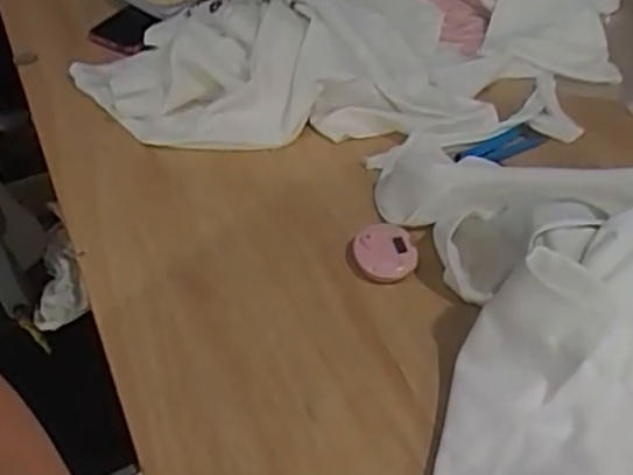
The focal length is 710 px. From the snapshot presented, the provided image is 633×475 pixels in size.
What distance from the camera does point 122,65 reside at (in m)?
0.82

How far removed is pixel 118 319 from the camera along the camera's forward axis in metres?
0.55

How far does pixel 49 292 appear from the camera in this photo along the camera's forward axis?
104.3 centimetres

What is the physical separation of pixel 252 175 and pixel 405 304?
0.23 meters

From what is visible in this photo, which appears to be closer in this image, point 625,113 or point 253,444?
point 253,444

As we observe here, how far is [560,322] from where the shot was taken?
43.5cm

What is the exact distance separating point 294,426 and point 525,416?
152mm

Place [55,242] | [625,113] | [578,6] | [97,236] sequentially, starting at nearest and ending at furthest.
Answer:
[97,236] < [625,113] < [578,6] < [55,242]

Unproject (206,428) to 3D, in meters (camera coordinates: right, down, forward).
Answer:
(-0.072, 0.127, 0.478)

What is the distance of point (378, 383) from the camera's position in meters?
0.49

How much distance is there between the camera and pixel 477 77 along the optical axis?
756mm

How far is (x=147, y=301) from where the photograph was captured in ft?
1.83

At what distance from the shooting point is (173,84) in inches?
29.17

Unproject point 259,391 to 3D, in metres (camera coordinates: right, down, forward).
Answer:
(-0.039, 0.108, 0.499)

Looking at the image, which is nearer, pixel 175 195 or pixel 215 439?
pixel 215 439

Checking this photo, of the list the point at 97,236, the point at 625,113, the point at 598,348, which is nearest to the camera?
the point at 598,348

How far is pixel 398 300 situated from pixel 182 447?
192 millimetres

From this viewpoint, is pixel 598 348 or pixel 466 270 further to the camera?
pixel 466 270

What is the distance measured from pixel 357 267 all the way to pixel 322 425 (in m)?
0.14

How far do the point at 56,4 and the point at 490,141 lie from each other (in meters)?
0.66

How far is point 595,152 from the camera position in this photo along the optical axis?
671mm

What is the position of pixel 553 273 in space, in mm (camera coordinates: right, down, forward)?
(152, 23, 443)

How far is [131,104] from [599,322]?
50.7cm
